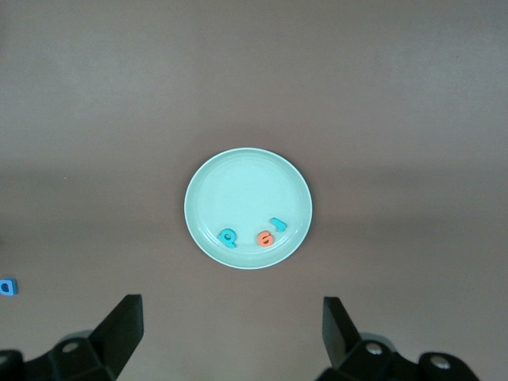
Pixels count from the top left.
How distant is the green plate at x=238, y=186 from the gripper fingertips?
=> Estimated at 33cm.
